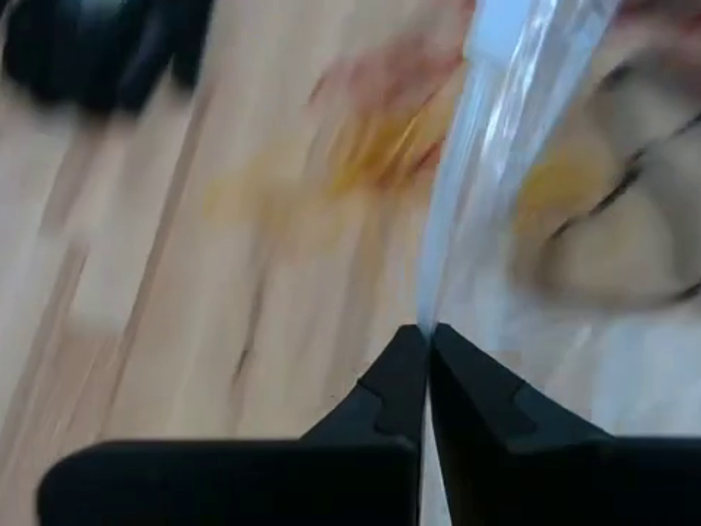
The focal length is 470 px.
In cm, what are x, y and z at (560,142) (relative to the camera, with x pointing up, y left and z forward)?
(7.0, -12.2, 26.8)

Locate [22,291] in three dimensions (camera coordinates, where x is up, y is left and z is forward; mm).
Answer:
(-19, 216, 326)

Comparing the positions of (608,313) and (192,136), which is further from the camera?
(192,136)

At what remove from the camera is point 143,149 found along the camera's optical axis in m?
0.331

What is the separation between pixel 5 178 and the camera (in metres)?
0.351

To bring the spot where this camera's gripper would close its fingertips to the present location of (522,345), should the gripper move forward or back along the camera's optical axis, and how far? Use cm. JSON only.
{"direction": "forward", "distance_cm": 13.8}

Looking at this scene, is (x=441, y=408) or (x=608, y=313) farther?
(x=608, y=313)

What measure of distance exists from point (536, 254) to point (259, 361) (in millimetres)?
169

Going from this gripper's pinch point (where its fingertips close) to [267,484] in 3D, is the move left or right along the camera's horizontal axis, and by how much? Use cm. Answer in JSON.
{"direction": "left", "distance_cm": 2.4}

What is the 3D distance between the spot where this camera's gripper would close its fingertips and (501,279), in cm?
16.4

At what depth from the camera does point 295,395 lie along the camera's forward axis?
27.0 cm

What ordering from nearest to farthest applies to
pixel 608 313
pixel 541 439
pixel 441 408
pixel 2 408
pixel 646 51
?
1. pixel 541 439
2. pixel 441 408
3. pixel 608 313
4. pixel 646 51
5. pixel 2 408

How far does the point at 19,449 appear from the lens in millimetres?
300

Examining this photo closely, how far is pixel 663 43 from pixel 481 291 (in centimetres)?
18.5

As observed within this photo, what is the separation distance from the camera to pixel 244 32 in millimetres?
335

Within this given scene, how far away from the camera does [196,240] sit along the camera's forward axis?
0.306 meters

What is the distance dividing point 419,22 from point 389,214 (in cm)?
13.3

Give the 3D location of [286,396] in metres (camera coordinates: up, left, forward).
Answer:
(-0.076, 0.036, 0.270)

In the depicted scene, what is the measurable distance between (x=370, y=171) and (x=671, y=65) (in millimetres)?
187

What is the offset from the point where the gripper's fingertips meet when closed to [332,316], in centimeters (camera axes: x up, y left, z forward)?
(-1.1, 2.8, 16.7)

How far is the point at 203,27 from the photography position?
0.338 m

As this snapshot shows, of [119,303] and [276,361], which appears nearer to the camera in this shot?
[276,361]

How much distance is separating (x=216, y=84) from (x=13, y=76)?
0.140 metres

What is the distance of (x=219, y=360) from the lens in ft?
0.933

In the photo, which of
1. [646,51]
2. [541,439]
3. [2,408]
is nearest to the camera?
[541,439]

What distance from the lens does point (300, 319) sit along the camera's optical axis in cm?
27.9

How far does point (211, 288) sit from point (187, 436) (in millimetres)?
87
